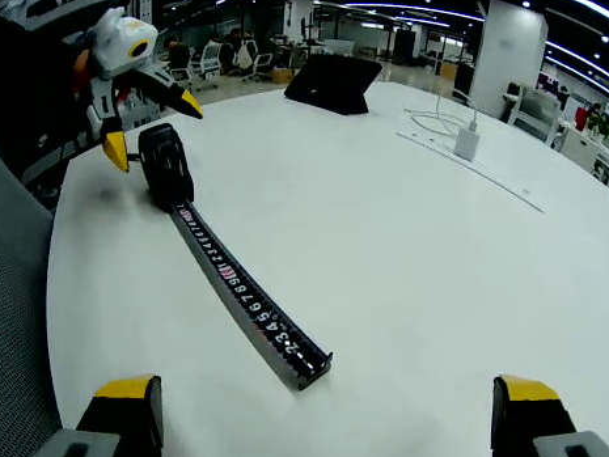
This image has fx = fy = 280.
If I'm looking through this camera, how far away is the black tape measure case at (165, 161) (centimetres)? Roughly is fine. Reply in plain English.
Maybe 26 centimetres.

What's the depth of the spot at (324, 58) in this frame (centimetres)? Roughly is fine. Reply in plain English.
60 centimetres.

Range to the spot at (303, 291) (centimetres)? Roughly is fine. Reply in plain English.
That's 20 centimetres.

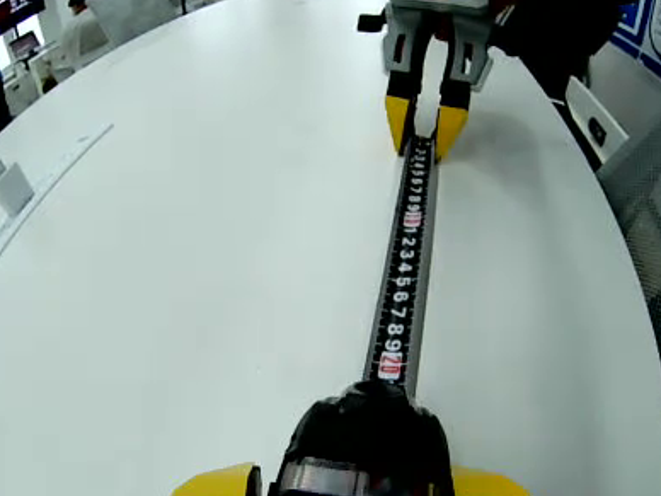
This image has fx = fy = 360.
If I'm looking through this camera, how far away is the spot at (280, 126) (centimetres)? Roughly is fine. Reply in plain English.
Maybe 35 centimetres.

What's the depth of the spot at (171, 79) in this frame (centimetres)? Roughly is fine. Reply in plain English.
52 centimetres.

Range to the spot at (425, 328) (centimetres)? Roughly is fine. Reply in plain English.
That's 18 centimetres.

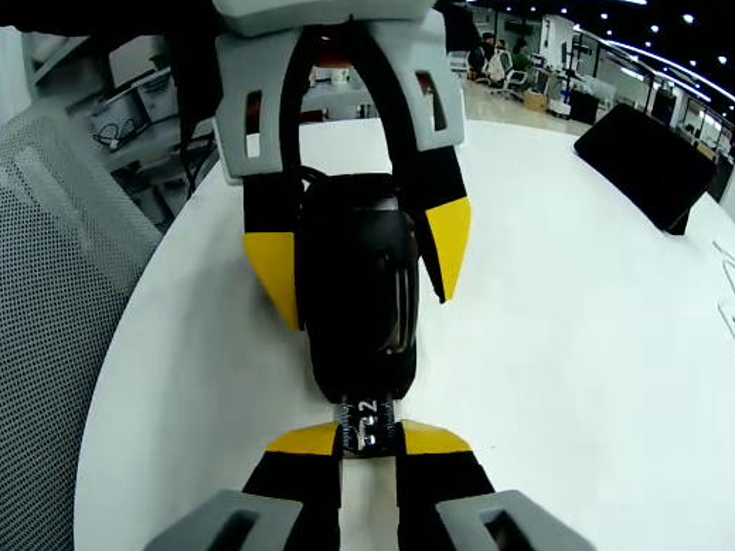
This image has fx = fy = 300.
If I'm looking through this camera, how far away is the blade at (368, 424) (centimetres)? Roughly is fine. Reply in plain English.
Maybe 11 centimetres.

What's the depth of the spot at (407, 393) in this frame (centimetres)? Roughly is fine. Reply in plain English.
14 centimetres.

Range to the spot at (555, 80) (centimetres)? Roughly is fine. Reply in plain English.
That's 303 centimetres.

